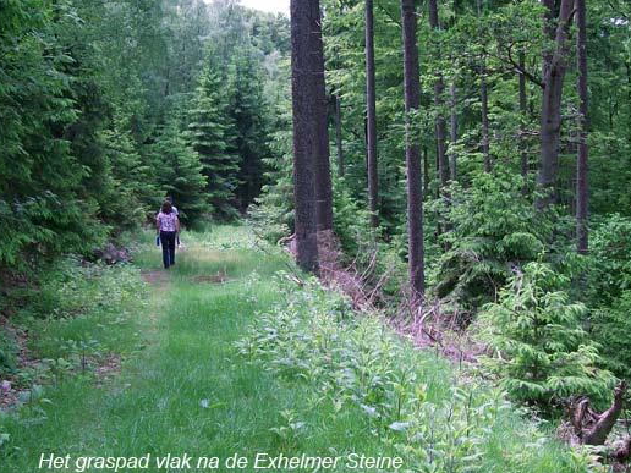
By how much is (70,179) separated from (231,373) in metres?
5.61

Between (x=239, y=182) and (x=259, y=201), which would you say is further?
(x=239, y=182)

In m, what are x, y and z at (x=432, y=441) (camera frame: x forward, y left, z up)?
(3.99, -0.75, -1.33)

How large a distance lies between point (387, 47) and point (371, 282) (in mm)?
9318

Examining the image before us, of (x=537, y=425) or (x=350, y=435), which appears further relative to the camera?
(x=537, y=425)

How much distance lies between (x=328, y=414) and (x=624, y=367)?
1023cm

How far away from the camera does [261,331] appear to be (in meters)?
7.46

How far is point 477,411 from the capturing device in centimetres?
417

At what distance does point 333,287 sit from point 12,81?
22.0ft

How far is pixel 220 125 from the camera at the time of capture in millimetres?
37550

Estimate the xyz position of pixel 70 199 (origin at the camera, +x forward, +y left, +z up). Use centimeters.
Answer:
(1037, 416, 62)

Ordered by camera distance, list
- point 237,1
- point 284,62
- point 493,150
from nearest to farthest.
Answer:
point 493,150, point 284,62, point 237,1

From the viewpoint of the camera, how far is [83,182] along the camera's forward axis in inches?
565

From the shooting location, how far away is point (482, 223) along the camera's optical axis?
11246 mm

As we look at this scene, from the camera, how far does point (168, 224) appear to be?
1484cm

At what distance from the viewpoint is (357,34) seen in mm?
21415

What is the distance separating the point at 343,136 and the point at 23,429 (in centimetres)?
3046

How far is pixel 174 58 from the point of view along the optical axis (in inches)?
1867

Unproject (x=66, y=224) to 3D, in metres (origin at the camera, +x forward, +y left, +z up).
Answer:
(11.16, 4.54, 0.22)

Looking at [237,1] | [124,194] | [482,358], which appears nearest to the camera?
[482,358]

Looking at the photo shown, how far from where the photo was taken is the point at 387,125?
1164 inches

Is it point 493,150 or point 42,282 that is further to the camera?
point 493,150

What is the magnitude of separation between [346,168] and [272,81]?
2776cm
